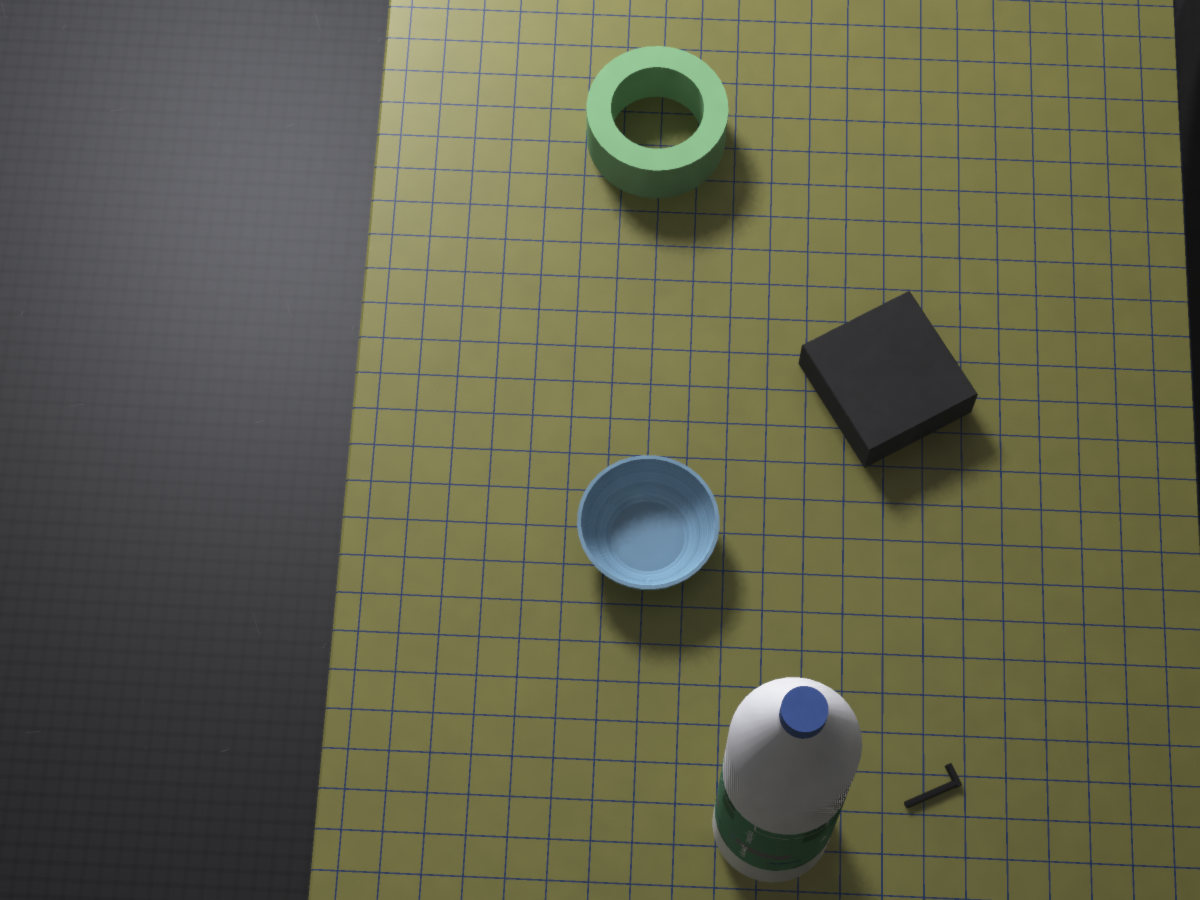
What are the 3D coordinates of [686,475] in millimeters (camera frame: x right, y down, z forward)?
(67, 20, 1899)

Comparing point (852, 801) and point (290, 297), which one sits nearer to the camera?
point (852, 801)

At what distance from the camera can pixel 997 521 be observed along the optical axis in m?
1.919

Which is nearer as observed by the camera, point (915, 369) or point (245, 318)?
point (915, 369)

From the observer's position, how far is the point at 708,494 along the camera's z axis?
1.887m

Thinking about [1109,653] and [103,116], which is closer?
[1109,653]

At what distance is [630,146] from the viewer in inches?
78.23

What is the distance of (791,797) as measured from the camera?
159.1 cm

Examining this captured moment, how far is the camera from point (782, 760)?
1.571 meters

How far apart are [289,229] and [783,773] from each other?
1.310 meters

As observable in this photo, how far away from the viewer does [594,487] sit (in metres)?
1.893

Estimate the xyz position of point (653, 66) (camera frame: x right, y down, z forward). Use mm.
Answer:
(44, -314, 2015)

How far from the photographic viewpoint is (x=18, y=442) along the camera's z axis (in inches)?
103.26

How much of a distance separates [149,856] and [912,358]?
99.6cm

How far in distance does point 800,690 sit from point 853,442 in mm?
421

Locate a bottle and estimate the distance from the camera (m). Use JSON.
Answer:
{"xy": [784, 778], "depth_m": 1.581}

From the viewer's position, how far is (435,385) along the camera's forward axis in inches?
77.19

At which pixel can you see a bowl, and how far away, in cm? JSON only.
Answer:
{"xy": [648, 522], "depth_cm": 191.3}

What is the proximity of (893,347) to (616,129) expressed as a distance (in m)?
0.288
